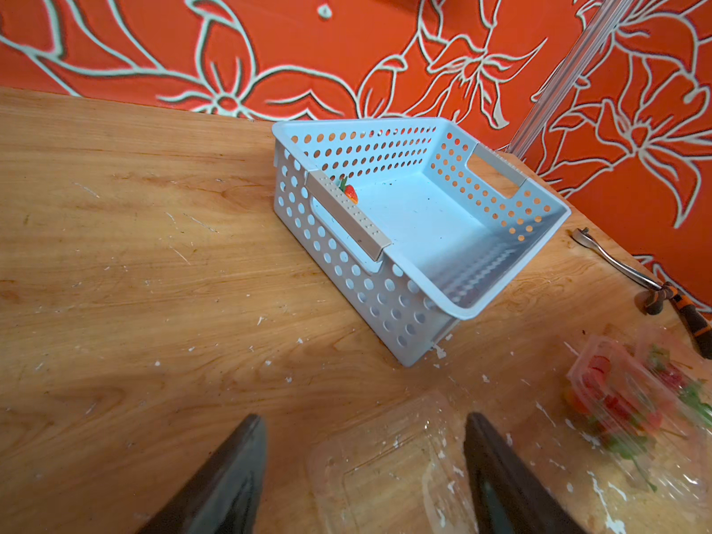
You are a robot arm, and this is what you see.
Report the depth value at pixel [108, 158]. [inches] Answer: about 11.0 in
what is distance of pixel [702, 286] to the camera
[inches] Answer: about 20.5 in
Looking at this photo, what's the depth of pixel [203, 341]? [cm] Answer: about 20.1 cm
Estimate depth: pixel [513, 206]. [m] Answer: about 0.386 m
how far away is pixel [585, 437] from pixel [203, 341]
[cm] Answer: about 30.8 cm
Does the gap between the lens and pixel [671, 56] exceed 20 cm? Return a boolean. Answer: true
